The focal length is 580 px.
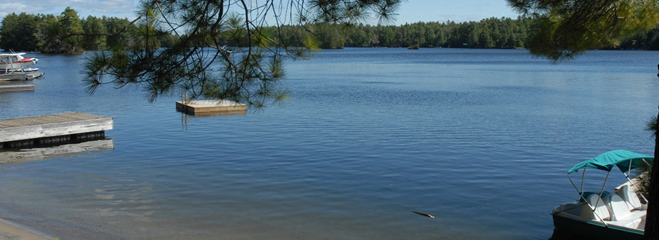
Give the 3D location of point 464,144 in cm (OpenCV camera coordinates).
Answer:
(390, 70, 1678)

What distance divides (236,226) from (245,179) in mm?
3229

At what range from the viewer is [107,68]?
553 centimetres

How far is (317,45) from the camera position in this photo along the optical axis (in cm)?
609

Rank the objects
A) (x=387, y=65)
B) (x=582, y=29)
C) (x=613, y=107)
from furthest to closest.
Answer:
(x=387, y=65), (x=613, y=107), (x=582, y=29)

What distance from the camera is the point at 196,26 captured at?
5.77 m

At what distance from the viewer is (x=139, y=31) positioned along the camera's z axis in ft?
18.2

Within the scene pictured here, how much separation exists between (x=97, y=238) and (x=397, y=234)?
15.0 ft

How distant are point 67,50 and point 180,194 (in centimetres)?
629

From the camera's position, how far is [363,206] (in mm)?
10513

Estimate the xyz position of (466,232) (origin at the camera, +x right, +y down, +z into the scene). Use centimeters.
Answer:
(217, 179, 920)

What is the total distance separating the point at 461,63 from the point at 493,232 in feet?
215

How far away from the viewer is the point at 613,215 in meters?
8.86

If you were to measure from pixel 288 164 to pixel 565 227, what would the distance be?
22.3 ft

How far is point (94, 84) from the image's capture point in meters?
5.50

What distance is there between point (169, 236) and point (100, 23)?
154 inches

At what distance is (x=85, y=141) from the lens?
670 inches

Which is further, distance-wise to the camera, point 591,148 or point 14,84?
point 14,84

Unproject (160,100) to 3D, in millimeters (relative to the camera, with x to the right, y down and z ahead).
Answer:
(-8208, -970, 27708)

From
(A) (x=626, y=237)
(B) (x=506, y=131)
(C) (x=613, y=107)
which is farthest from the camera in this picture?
(C) (x=613, y=107)

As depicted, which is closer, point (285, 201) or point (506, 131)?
point (285, 201)

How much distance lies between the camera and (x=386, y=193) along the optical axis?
11453mm

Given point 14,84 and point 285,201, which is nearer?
point 285,201
